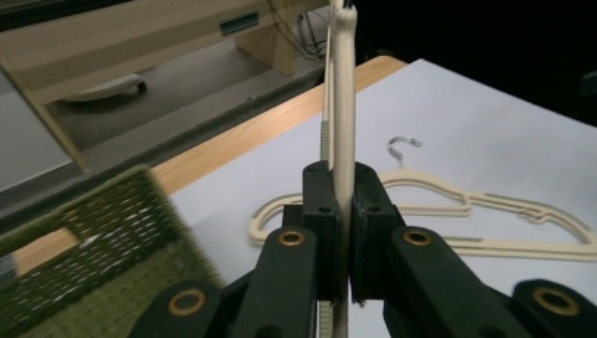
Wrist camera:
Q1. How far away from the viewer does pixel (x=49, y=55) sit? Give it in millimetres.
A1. 1140 mm from the camera.

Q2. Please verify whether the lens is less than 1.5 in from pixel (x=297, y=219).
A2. Nope

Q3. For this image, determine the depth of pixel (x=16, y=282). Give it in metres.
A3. Depth: 0.305 m.

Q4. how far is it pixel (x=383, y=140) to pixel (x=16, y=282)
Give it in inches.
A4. 19.2 in

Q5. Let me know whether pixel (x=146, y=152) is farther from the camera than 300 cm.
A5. Nope

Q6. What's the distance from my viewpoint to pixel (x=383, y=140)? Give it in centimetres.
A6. Looks like 52.4 cm.

